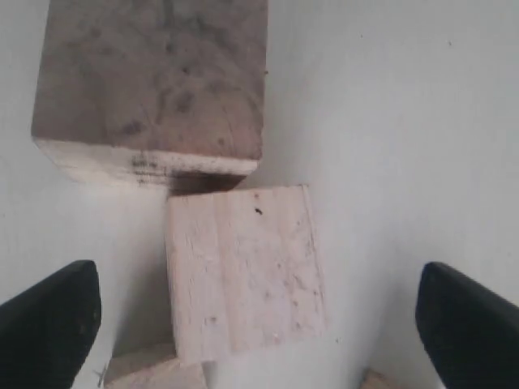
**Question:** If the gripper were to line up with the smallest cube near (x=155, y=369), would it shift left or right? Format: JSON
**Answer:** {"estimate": "left"}

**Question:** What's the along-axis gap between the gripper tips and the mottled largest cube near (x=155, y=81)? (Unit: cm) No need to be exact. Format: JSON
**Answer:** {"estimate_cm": 4}

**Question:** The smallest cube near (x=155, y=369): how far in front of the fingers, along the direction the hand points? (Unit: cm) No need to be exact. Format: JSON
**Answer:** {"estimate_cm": 3}

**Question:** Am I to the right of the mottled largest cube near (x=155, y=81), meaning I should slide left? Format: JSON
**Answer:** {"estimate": true}

